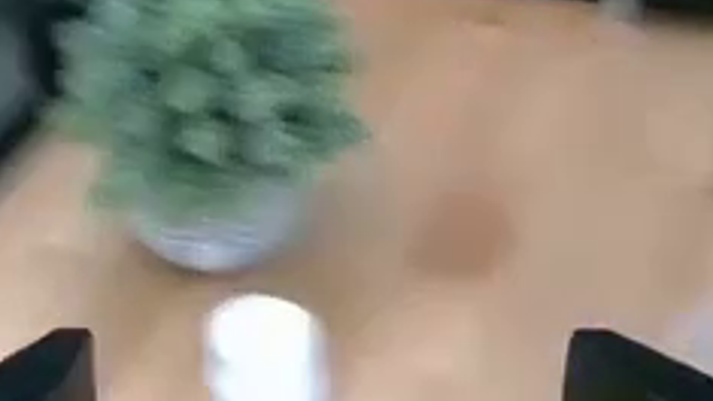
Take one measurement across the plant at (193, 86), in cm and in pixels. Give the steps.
Actual span ≈ 13.6 cm
Opposite edges: (80, 136), (338, 23)
Span in pixels = √((338 - 80)² + (136 - 23)²) = 282 px
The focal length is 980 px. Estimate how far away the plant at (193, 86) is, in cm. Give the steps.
Depth = focal length × actual span / span in pixels = 980 × 13.6 / 282 = 47.3 cm
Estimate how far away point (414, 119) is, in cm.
61.8
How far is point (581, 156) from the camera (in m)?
0.571
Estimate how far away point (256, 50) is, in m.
0.460
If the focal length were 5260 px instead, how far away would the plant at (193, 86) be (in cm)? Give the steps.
Depth = focal length × actual span / span in pixels = 5260 × 13.6 / 282 = 253.7 cm
